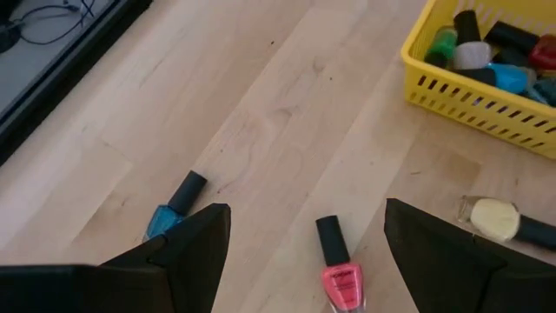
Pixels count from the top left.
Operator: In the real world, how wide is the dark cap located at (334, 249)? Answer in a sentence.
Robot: The dark cap located at (334, 249) has a width of 1.5 cm.
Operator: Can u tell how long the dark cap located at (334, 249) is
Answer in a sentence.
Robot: Along its longest axis, the dark cap located at (334, 249) measures 3.1 cm.
